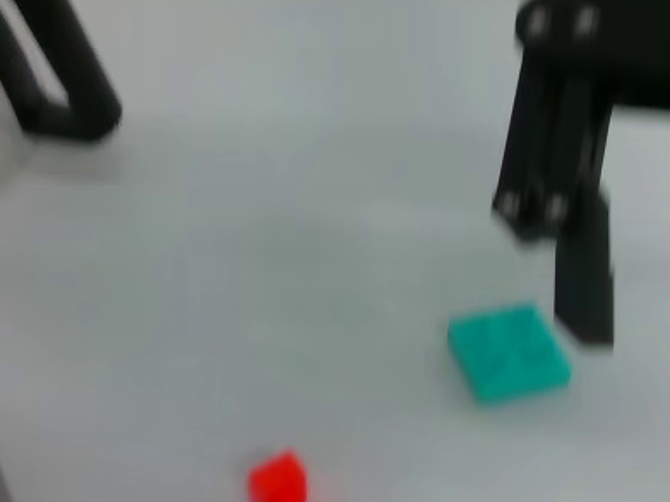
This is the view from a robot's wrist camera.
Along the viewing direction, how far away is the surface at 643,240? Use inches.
Approximately 15.7 in
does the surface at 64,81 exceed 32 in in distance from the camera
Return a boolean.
False
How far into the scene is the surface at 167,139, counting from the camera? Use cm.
Approximately 44.9 cm
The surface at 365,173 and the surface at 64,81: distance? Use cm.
Approximately 12.4 cm
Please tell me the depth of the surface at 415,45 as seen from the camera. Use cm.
Approximately 49.4 cm
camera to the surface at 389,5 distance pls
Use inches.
Approximately 20.4 in
